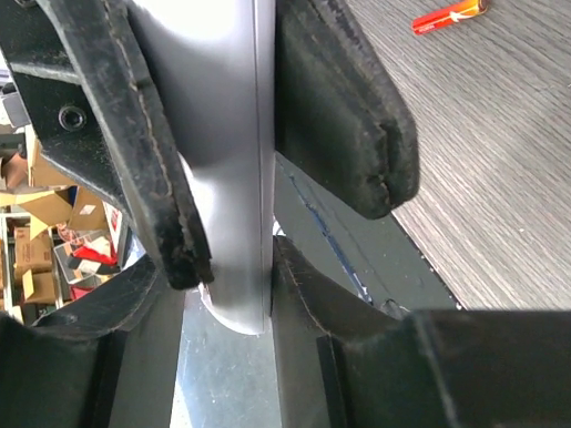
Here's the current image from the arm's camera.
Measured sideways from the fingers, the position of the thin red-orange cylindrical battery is 13 cm to the right.
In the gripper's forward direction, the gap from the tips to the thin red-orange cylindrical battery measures 14 cm.
